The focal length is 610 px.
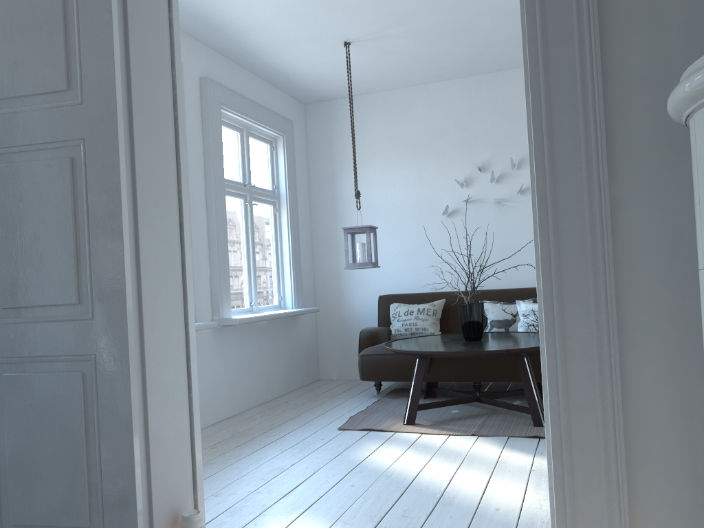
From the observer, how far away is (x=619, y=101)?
155 centimetres

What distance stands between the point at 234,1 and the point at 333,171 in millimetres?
2391

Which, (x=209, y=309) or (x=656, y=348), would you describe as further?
(x=209, y=309)

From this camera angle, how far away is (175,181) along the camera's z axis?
7.55 feet

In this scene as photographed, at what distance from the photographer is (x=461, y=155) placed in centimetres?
567

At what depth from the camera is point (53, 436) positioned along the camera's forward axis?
2.04 m

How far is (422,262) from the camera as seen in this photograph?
229 inches

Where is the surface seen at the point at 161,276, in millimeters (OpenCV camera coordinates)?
(-677, 3, 2170)

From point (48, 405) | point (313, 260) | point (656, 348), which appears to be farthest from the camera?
point (313, 260)

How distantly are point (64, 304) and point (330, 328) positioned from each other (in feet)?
13.8

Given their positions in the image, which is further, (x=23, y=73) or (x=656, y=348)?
(x=23, y=73)

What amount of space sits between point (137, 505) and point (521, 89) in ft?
15.7

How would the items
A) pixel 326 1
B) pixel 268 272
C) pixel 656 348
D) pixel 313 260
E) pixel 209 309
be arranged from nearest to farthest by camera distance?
pixel 656 348, pixel 326 1, pixel 209 309, pixel 268 272, pixel 313 260

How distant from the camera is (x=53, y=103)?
205 cm

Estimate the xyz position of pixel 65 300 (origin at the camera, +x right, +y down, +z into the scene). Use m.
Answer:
(-0.96, 0.09, 2.04)

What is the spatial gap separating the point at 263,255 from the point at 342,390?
140 centimetres

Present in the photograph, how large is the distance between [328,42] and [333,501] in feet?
11.2

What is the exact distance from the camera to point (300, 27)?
4380 millimetres

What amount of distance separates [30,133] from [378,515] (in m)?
1.94

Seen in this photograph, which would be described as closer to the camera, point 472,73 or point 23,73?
point 23,73

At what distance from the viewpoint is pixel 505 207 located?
5532 millimetres

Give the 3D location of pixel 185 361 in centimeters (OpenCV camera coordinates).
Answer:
(-63, 33, 229)

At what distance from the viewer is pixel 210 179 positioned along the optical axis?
4.46 m
